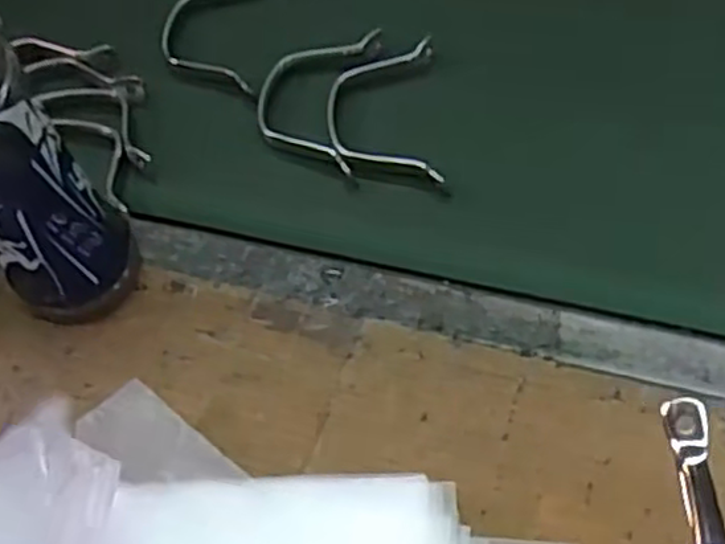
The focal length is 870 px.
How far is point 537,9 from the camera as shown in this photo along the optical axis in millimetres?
618

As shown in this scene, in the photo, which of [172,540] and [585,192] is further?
[585,192]

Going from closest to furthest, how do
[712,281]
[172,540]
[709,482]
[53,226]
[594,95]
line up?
[709,482] → [172,540] → [53,226] → [712,281] → [594,95]

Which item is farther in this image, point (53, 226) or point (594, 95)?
point (594, 95)

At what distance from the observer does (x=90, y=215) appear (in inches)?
18.54

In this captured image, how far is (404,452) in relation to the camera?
442 millimetres

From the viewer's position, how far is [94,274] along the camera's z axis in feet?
1.595

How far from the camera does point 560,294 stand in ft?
1.674

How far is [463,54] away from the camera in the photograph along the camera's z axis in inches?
23.27

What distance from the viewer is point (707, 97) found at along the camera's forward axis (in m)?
0.548

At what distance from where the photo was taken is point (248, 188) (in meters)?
0.550

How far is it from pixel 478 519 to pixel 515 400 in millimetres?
69

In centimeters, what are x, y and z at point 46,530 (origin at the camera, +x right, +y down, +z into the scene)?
(-13.9, 11.4, 38.5)

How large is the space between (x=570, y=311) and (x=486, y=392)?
68 mm

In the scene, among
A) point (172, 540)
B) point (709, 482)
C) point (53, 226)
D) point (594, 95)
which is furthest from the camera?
point (594, 95)

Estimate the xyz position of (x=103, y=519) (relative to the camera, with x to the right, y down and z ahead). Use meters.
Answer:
(-0.117, 0.112, 0.394)

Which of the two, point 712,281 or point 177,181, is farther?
point 177,181

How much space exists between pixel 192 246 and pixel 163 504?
17.9 centimetres

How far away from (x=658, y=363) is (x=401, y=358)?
138 mm

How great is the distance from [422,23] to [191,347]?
0.287 metres

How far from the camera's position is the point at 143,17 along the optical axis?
648mm

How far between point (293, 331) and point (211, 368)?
0.050 m

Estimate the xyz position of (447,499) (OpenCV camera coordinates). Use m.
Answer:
(0.041, 0.108, 0.404)
